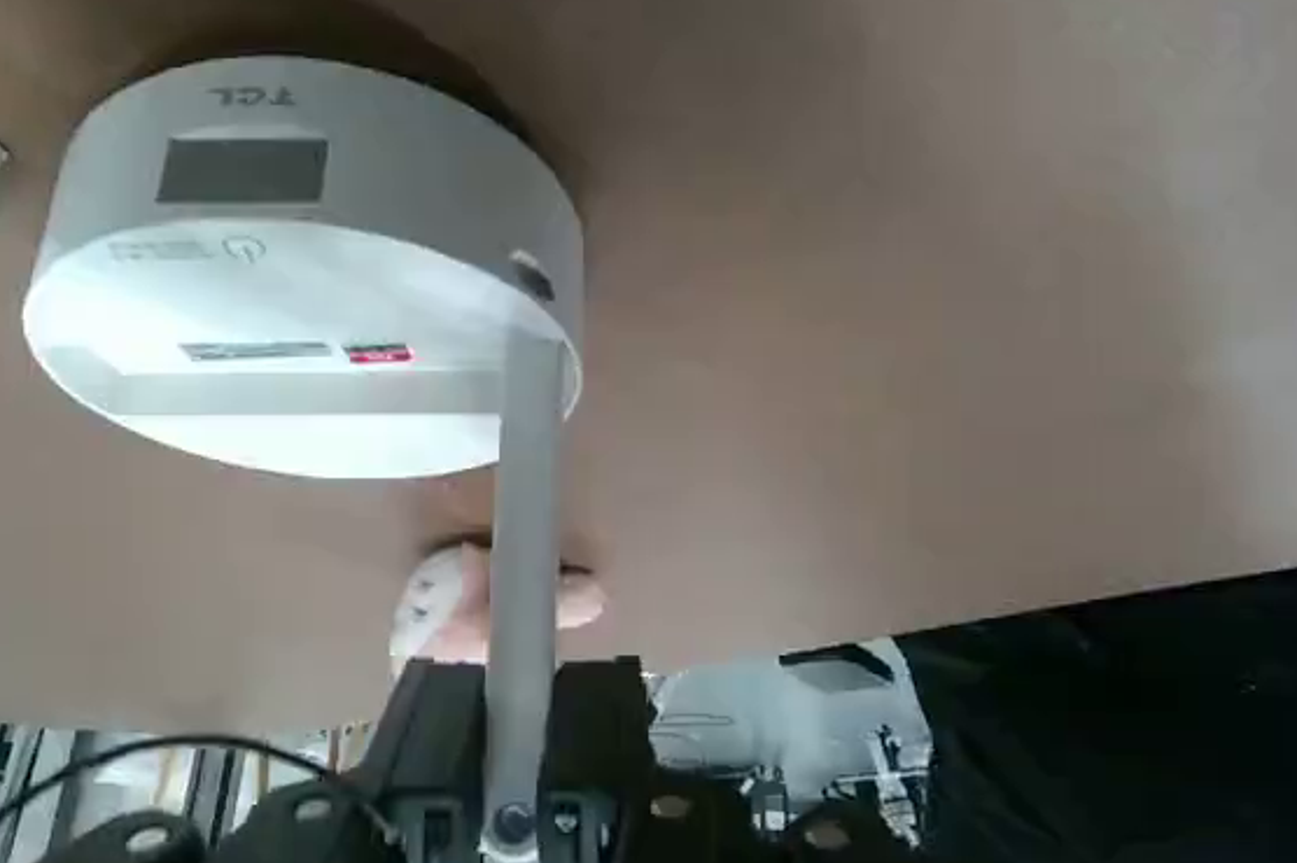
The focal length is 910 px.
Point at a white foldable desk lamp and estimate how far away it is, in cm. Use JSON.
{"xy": [309, 271], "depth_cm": 16.8}
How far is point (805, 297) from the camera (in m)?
0.248
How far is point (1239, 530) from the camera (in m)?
0.392
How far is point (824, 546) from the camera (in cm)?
41.1
